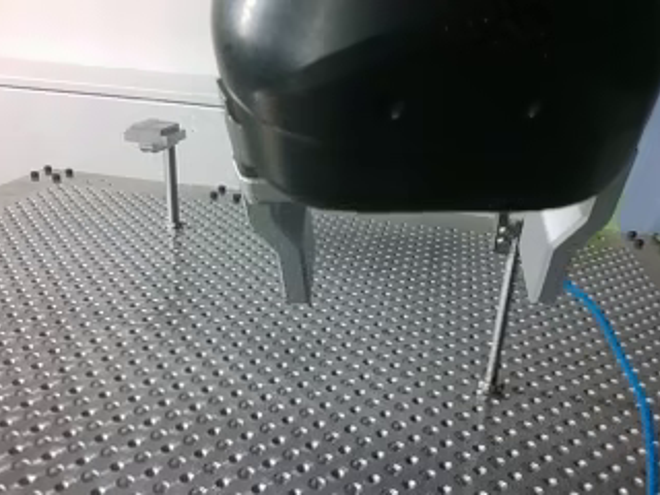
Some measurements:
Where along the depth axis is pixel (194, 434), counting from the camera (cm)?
37.9 cm
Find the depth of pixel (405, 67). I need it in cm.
7.6 cm
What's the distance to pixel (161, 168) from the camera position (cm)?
134.9 cm
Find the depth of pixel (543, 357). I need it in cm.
47.6 cm
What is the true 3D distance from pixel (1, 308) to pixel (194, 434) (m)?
0.234 m
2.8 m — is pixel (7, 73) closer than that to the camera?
yes
